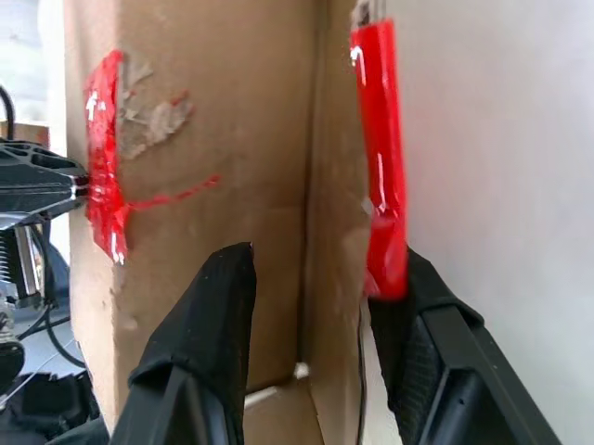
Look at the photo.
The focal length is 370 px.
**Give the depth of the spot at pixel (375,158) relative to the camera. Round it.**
0.06 m.

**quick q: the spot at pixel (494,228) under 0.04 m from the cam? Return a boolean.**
False

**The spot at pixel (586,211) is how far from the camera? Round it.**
0.08 m.

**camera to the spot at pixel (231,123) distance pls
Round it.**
0.10 m.

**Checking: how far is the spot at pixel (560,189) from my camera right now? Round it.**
0.08 m.

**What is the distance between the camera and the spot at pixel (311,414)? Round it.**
0.12 m.

